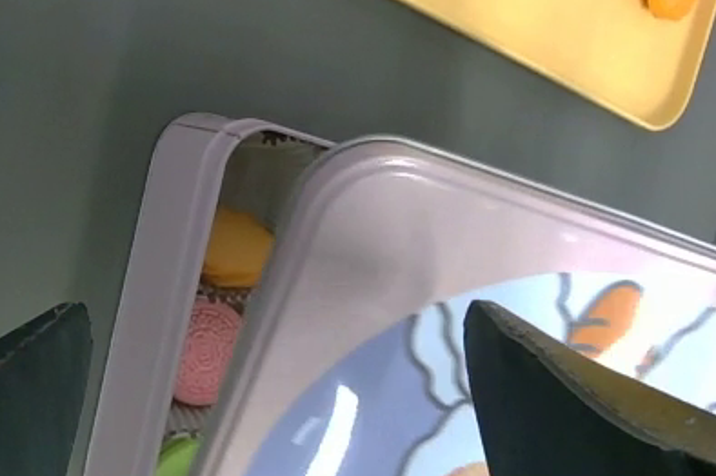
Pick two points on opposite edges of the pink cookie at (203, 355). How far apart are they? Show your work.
Actual span ≈ 4.4 cm
Opposite edges: (189, 404), (220, 304)
Span in pixels = √((220 - 189)² + (404 - 304)²) = 105 px
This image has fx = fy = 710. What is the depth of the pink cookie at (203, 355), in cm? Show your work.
Distance from the camera = focal length × actual span / span in pixels = 710 × 4.4 / 105 = 29.8 cm
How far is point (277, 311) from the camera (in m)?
0.16
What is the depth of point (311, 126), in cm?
32.7
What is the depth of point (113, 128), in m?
0.28
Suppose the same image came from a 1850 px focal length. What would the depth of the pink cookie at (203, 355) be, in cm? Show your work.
Distance from the camera = focal length × actual span / span in pixels = 1850 × 4.4 / 105 = 77.5 cm
